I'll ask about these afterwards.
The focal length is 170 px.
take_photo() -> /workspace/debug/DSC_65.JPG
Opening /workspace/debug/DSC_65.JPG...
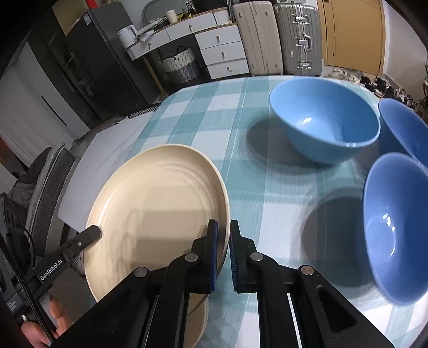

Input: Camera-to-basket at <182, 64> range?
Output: 113.3 cm.
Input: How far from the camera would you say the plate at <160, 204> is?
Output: 17.0 cm.
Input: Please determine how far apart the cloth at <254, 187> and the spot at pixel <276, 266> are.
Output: 17.3 cm.
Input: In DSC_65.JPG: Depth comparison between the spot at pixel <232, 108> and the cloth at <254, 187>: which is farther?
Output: The spot at pixel <232, 108>.
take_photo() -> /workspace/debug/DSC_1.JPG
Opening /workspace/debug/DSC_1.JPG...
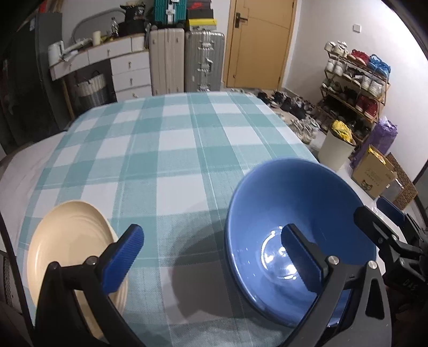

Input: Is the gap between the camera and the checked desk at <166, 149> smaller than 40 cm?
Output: Yep.
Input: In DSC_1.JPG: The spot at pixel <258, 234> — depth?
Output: 17.2 cm.
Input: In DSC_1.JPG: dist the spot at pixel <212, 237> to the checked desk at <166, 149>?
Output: 19.9 cm.
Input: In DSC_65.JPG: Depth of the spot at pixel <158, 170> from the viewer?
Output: 19.1 cm.
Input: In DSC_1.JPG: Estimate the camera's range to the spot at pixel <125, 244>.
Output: 8.2 cm.
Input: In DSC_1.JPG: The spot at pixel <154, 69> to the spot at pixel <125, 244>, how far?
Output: 148.7 cm.
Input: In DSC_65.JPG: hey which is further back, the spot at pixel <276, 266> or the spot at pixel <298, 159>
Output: The spot at pixel <298, 159>.
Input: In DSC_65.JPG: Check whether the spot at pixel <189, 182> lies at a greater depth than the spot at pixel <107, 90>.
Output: Nope.
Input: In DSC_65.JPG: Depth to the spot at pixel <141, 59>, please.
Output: 116.3 cm.
